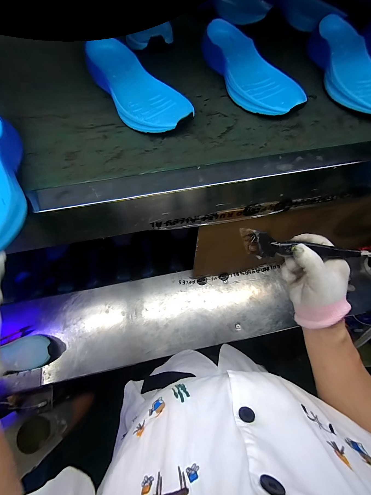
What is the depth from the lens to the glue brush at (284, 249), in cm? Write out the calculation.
Opposite edges: (240, 233), (370, 258)
Real span across the view ≈ 17.5 cm
Apparent span = √((370 - 240)² + (258 - 233)²) = 132 px
Focal length ≈ 200 px
Distance from the camera = focal length · real span / apparent span = 200 · 17.5 / 132 = 26.5 cm
